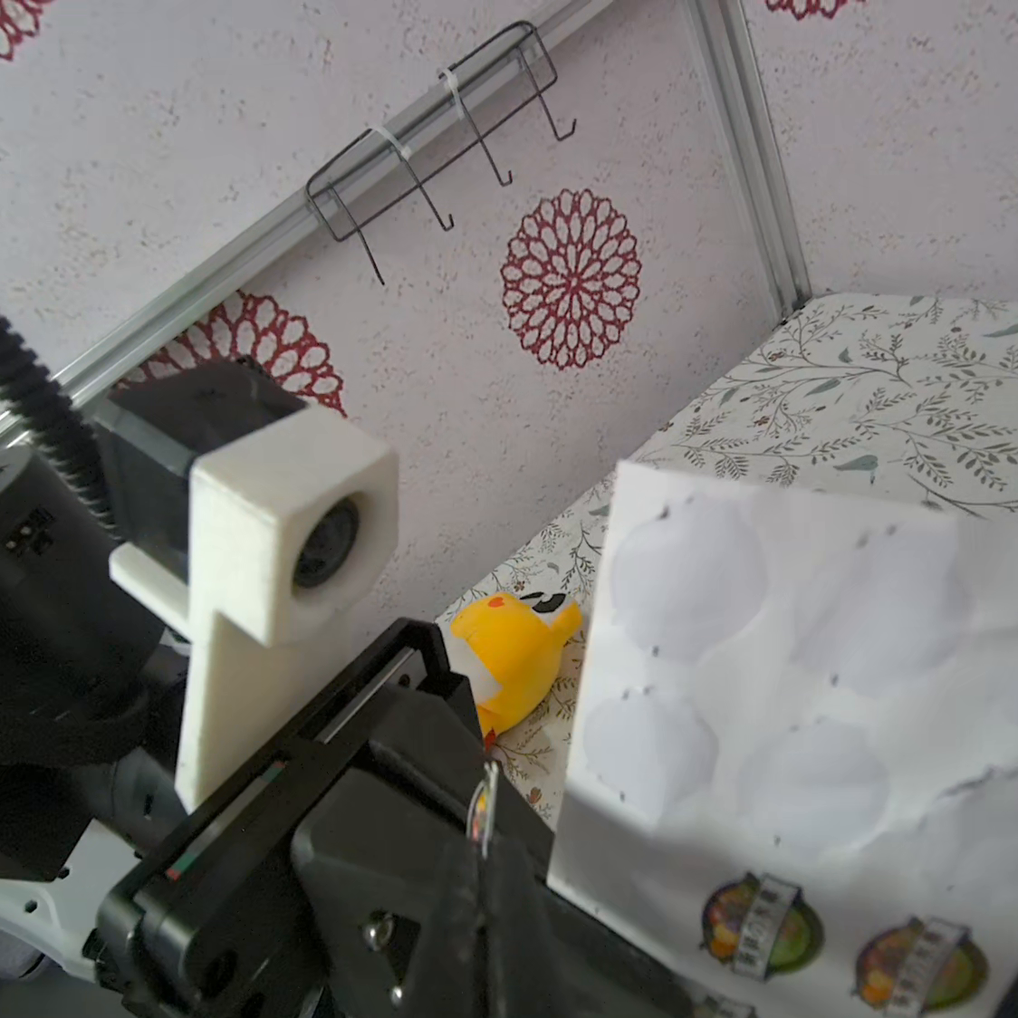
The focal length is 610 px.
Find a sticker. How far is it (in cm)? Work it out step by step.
Location: (761, 926)
Endpoints: (711, 954), (806, 904)
Span in pixels = √((806 - 711)² + (954 - 904)²) = 107 px
Actual span ≈ 2.0 cm
Depth = focal length × actual span / span in pixels = 610 × 2.0 / 107 = 11.4 cm
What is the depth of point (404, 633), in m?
0.178
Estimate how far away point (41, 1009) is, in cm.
55.6
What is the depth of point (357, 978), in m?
0.135
